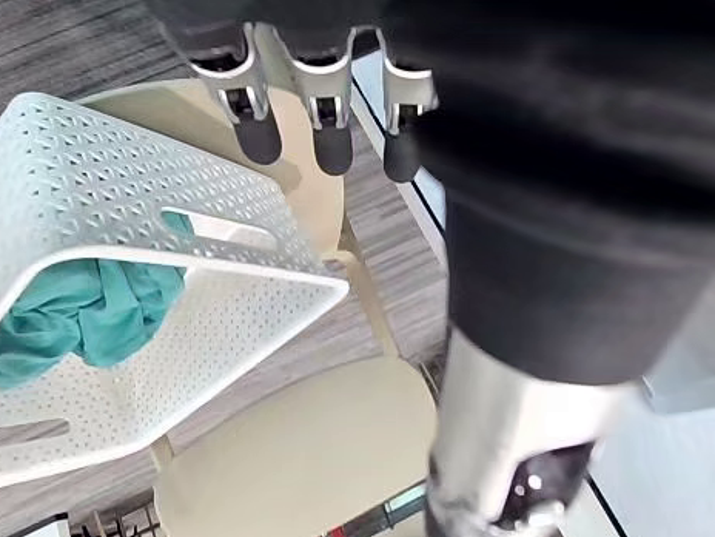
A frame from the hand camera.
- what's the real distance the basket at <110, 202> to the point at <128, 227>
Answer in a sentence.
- The 3D distance between the basket at <110, 202> and the point at <128, 227> comes to 0.019 meters.
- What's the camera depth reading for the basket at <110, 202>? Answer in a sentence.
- In camera coordinates, the basket at <110, 202> has a depth of 0.288 meters.
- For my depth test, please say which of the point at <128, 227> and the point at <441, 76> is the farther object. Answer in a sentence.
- Given the point at <128, 227> and the point at <441, 76>, the farther one from the lens is the point at <128, 227>.
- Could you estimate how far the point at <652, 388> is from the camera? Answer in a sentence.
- In this image, the depth of the point at <652, 388> is roughly 0.497 meters.
